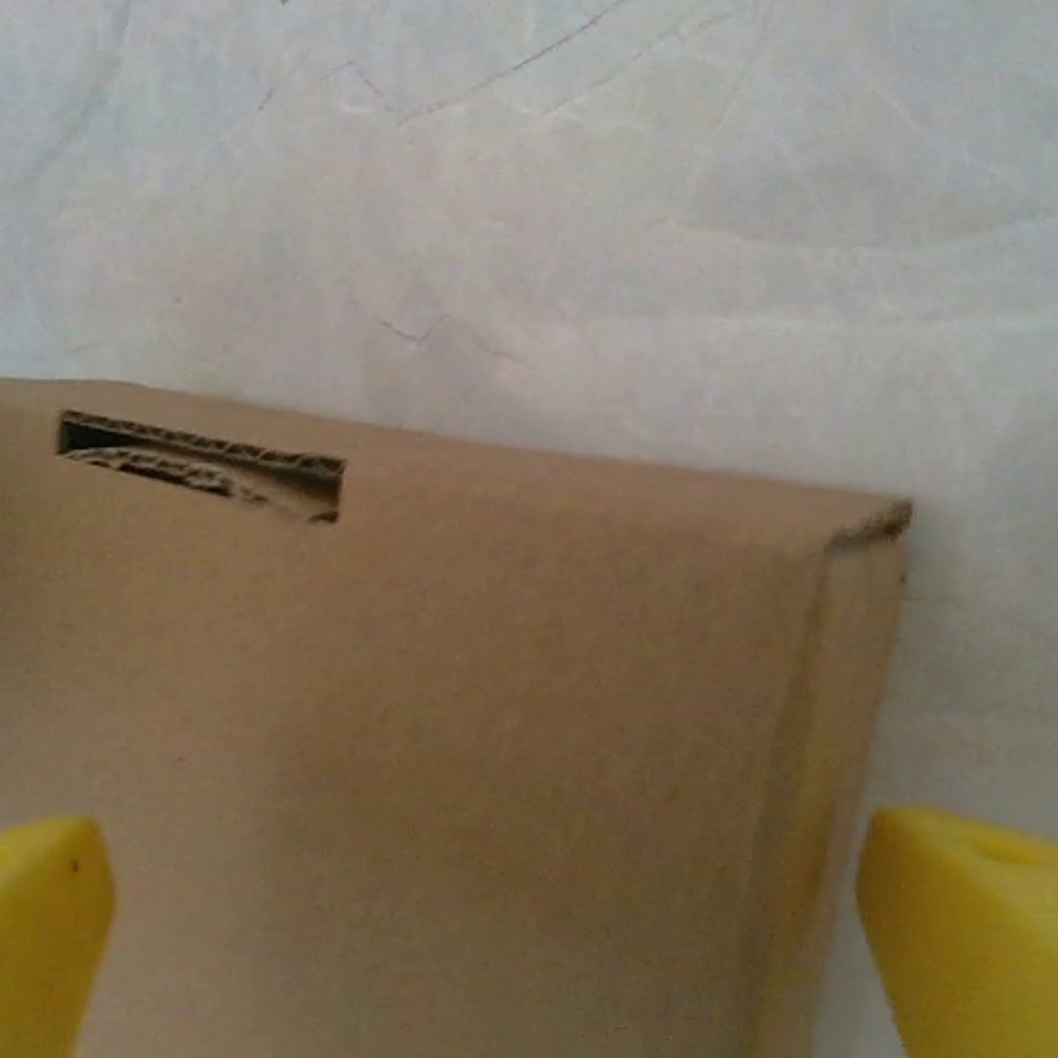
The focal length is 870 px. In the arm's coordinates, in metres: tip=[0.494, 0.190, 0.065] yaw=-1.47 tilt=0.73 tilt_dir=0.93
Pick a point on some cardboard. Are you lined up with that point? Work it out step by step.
Cardboard: pixel (461, 743)
Spot straight below the gripper: (498, 848)
Gap right in the image ≈ -0.004 m
Gap up in the image ≈ 0.011 m
Image right, in the arm's axes = (cos(yaw), sin(yaw)) = (cos(-1.47), sin(-1.47)) = (0.101, -0.995)
Image up, in the arm's axes = (-sin(yaw), cos(yaw)) = (0.995, 0.101)
Move = gap right · image right + gap up · image up = -0.004 · (0.101, -0.995) + 0.011 · (0.995, 0.101) = (0.011, 0.005) m
New position = tip + move = (0.494, 0.190) + (0.011, 0.005) = (0.505, 0.195) m
Distance to move = √(0.011² + 0.005²) = 0.012 m
Lined up (within 0.02 m)? 0.012 < 0.02, so yes
